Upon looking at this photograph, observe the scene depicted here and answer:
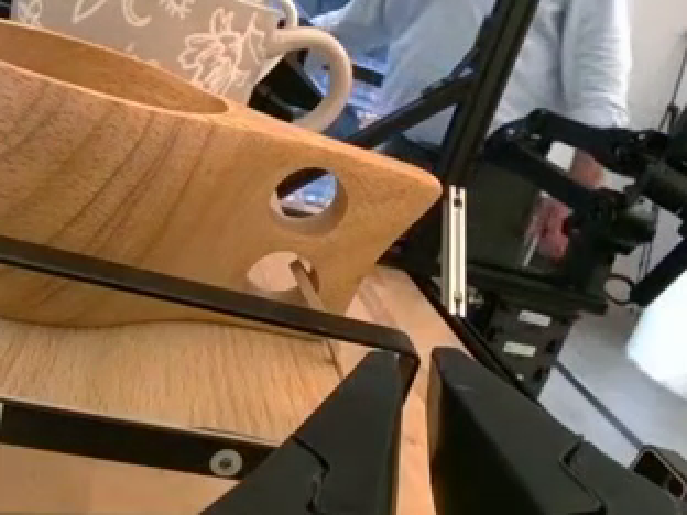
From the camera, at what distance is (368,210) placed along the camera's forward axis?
0.229 m

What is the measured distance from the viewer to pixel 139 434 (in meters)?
0.159

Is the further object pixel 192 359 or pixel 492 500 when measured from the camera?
pixel 192 359

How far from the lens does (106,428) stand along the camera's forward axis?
0.157 meters

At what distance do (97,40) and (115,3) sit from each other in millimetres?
14

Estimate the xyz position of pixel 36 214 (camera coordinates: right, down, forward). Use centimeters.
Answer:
(-7.1, -1.0, 16.5)

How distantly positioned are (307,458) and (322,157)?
0.483 ft

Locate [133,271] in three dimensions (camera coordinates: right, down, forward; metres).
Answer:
(-0.050, 0.003, 0.170)

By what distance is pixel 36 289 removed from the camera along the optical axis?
171mm

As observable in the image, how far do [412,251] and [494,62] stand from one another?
23.0cm

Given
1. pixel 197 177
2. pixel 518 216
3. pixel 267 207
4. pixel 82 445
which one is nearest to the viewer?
pixel 82 445

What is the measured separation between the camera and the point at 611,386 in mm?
2994

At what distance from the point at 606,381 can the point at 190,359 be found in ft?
10.249

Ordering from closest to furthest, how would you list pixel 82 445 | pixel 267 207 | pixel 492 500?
pixel 492 500
pixel 82 445
pixel 267 207

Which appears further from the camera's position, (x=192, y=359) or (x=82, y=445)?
(x=192, y=359)

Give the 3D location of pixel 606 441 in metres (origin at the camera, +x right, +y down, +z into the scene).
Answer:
(0.931, 0.652, 2.518)

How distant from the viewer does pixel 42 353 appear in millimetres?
166

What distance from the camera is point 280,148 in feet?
0.639

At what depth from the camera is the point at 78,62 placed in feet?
0.718

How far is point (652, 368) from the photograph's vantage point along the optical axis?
3289 mm

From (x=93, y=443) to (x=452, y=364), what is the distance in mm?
97

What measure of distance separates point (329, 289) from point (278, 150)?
6.1 cm

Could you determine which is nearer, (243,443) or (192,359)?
(243,443)
